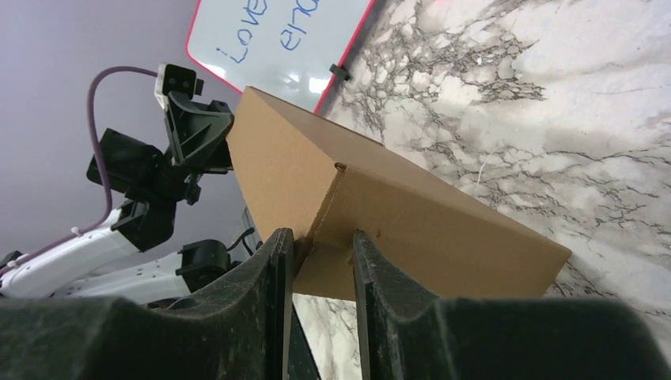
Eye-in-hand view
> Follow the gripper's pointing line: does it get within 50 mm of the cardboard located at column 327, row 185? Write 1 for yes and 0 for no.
1
